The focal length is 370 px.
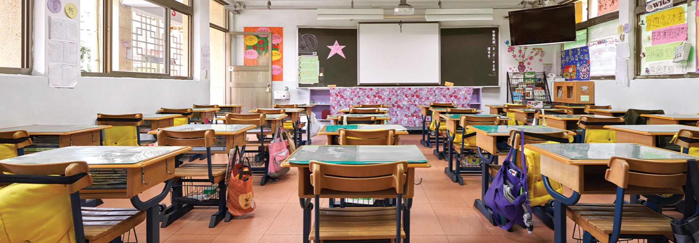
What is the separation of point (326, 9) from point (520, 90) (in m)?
4.97

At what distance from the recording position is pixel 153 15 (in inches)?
224

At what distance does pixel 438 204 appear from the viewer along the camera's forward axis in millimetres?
3209

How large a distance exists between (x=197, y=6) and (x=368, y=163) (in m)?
6.24

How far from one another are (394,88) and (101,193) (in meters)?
7.49

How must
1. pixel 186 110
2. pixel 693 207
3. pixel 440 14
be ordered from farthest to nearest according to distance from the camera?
pixel 440 14 > pixel 186 110 > pixel 693 207

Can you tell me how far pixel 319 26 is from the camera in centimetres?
895

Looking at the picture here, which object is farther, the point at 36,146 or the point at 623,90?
the point at 623,90

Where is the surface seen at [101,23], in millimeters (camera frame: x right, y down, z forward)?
(-3160, -1244, 4688)

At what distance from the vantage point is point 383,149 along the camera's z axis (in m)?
1.94

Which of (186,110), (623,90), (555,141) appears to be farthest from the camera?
(623,90)

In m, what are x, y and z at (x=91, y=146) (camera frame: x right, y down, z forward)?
(-1.40, 0.14, 2.00)

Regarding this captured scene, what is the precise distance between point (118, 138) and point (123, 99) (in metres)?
1.18

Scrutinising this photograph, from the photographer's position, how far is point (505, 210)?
2336 mm

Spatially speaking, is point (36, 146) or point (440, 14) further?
point (440, 14)

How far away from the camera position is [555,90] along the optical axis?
7926 mm

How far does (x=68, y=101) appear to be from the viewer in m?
3.90

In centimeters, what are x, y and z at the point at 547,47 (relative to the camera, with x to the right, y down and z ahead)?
(478, -179, 887)

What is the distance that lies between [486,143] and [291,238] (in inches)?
63.1

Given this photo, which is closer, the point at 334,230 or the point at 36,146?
the point at 334,230

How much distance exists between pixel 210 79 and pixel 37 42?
4654mm

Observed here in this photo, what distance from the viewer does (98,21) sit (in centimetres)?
464

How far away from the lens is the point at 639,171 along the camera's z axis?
1476mm
